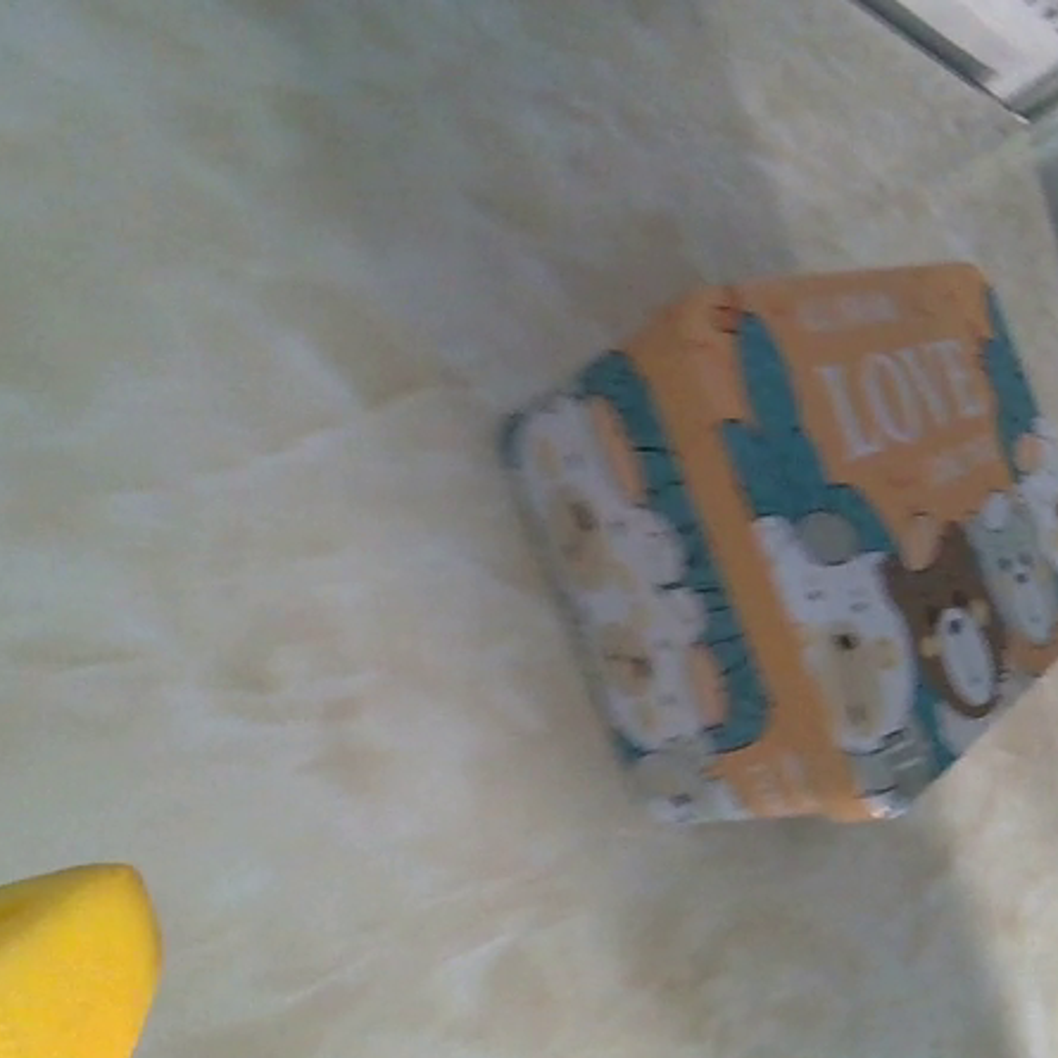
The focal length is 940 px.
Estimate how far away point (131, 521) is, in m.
0.19
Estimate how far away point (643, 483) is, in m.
0.22
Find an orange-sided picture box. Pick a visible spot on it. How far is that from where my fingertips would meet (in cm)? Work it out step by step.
Where the fingertips would meet: pixel (619, 919), depth ≈ 9.4 cm
Orange-sided picture box: pixel (795, 500), depth ≈ 21.4 cm
Ahead = object depth − fingertip depth = 21.4 − 9.4 = 12.0 cm
Right of the fingertips ≈ 4.1 cm
Down from the fingertips ≈ -5.2 cm
Straight-line distance = √(ahead² + right² + down²) = √(12.0² + 4.1² + (-5.2)²) = 13.7 cm
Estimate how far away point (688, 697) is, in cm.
23.2
